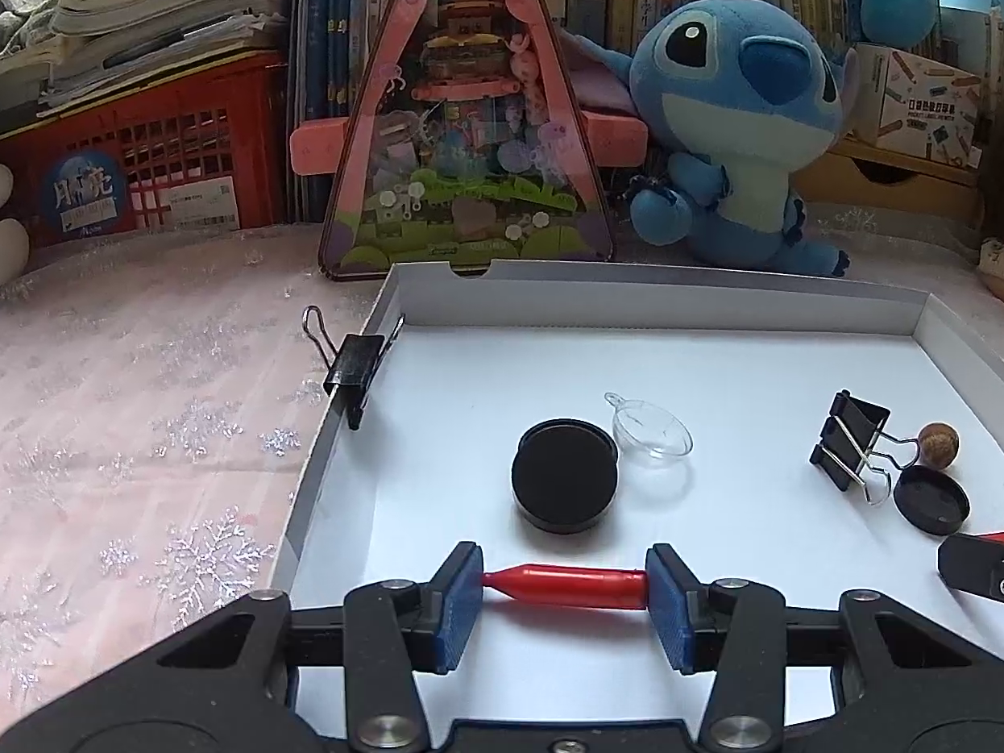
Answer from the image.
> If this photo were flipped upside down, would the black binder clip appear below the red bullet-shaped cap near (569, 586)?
Yes.
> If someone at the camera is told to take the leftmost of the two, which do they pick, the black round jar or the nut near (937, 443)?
The black round jar.
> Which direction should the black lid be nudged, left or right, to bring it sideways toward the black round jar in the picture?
Left.
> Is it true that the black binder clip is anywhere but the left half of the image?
Yes.
